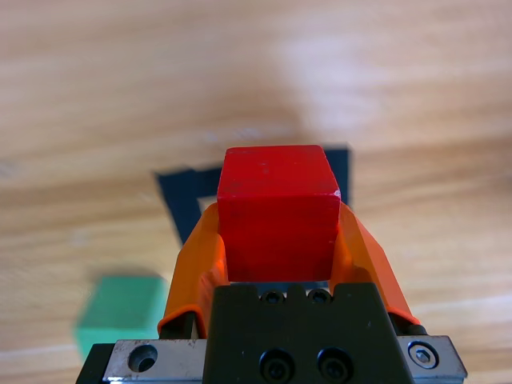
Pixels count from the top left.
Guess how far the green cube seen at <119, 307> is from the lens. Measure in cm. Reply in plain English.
Close to 18.0 centimeters.
